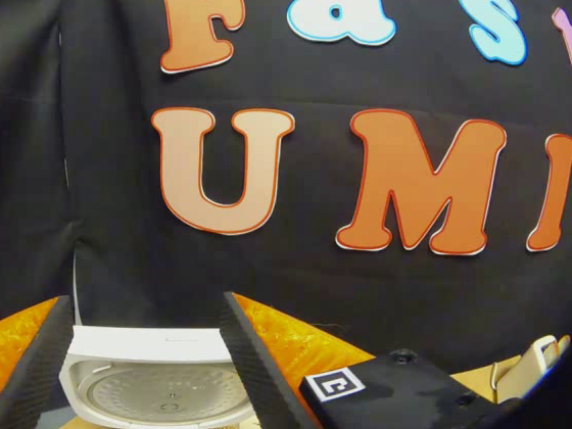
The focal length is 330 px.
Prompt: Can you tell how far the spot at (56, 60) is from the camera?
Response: As far as I can tell, the spot at (56, 60) is 26.1 in from the camera.

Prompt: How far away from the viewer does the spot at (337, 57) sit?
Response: From the viewpoint of this photo, the spot at (337, 57) is 24.1 in away.

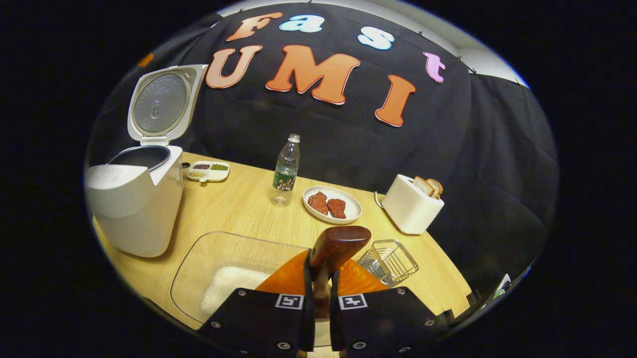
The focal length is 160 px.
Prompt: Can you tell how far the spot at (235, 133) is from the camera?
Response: As far as I can tell, the spot at (235, 133) is 26.3 in from the camera.

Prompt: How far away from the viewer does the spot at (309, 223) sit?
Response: From the viewpoint of this photo, the spot at (309, 223) is 16.5 in away.

